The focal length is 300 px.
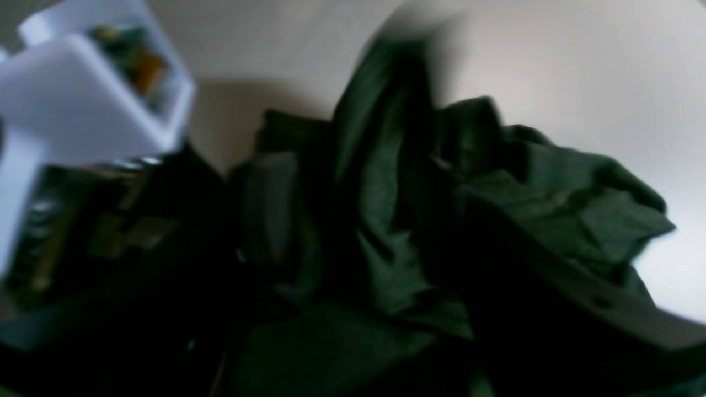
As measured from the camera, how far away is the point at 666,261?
8.88 inches

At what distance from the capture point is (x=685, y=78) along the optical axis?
0.246 m

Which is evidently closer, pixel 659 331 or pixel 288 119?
pixel 659 331

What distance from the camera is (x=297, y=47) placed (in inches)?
8.71

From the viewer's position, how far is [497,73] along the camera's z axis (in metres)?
0.233

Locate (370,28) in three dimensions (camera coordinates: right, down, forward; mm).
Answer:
(13, -129, 228)

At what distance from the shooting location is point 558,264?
6.3 cm

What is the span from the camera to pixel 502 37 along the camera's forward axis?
0.777 ft

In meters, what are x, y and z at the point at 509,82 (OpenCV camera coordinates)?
(0.120, -0.090, 0.233)

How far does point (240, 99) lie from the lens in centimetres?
21.2

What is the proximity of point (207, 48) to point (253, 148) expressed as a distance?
0.080 m

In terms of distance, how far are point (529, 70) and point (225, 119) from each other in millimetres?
232

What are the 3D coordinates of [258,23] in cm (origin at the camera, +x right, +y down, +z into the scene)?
(-7.0, -12.8, 22.0)

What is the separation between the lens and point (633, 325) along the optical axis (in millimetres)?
47

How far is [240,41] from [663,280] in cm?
36.1

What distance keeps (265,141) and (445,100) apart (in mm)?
135

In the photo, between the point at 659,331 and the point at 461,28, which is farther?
the point at 461,28

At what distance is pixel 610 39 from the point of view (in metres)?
0.245

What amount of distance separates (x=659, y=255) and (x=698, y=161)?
8.6cm

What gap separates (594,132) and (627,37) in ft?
0.301

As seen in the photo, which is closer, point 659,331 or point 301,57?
point 659,331
